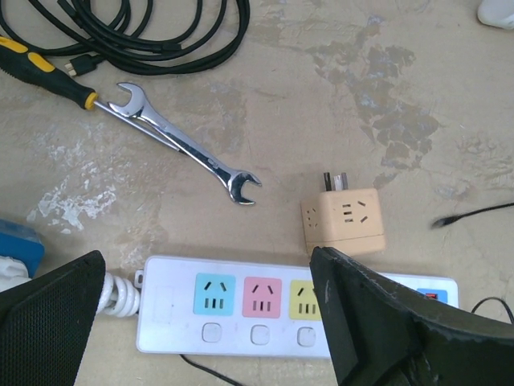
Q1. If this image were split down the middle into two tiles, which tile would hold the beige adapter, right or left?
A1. right

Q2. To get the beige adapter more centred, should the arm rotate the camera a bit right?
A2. yes

